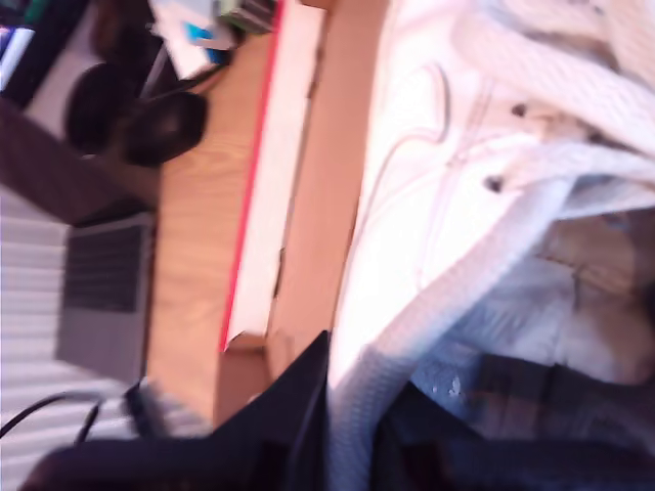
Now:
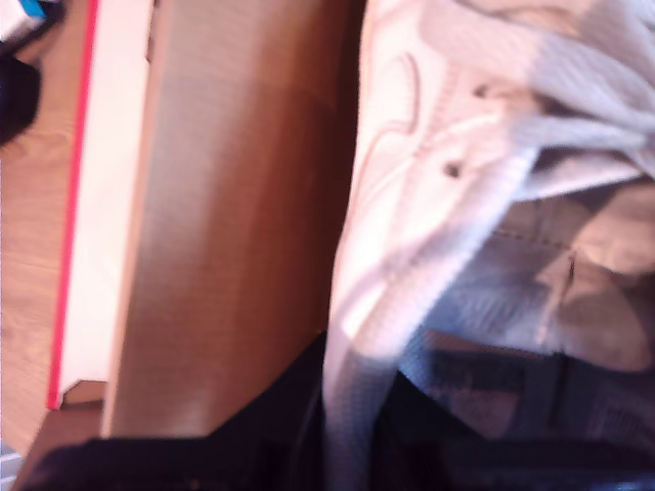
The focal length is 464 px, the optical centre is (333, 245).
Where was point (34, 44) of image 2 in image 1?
[204, 83]
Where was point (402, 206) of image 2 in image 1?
moved
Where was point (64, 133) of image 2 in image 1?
[228, 151]
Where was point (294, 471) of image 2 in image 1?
on the gripper
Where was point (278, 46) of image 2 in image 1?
hidden
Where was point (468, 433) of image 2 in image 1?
on the gripper
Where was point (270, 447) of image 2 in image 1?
on the gripper
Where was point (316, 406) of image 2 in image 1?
on the gripper
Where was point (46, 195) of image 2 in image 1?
[210, 198]
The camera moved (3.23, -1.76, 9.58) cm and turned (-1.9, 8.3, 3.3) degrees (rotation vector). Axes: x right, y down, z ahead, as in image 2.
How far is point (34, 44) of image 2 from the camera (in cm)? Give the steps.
Match in image 1: (204, 83)
Lens distortion: small
Without the rotation = (204, 83) rotated by (1.9, -8.3, -3.3) degrees = (115, 66)
Parallax in x = 115 - 34 = 81 px
Pixels from centre = 115 - 333 = -218 px
Depth = (focal length × move right - pixels from centre × move ahead) / parallax = (464 × 3.23 - (-218) × 9.58) / 81 = (1498.72 - (-2088.44)) / 81 = 3587.16 / 81 = 44.3 cm
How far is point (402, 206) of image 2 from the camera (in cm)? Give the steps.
Match in image 1: it moved, so can't triangulate
Depth by eye ≈ 9.9 cm
